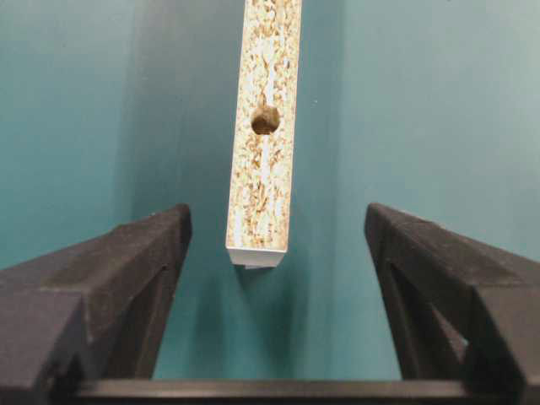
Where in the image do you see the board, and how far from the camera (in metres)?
[266,169], 0.135 metres

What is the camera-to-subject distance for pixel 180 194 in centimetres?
18.4

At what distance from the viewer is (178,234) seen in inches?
5.36

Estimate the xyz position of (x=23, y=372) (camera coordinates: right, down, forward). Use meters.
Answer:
(-0.028, 0.021, 0.063)

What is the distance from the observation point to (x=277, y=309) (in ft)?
0.586

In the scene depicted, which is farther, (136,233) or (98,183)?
(98,183)

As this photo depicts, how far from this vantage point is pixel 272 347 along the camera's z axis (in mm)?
176

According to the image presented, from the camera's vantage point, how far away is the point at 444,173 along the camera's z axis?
0.624 feet

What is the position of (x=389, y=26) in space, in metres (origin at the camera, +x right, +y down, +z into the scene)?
(0.047, -0.064, 0.199)

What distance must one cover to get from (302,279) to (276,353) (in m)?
0.026

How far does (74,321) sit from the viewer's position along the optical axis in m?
0.075

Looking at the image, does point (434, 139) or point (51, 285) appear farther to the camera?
point (434, 139)

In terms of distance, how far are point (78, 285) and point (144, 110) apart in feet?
0.381

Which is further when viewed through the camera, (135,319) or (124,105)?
(124,105)

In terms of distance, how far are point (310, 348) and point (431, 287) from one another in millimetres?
84

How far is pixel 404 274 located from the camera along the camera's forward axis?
0.120 metres

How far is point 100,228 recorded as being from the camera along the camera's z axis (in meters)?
0.180

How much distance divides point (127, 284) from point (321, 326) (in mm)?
96
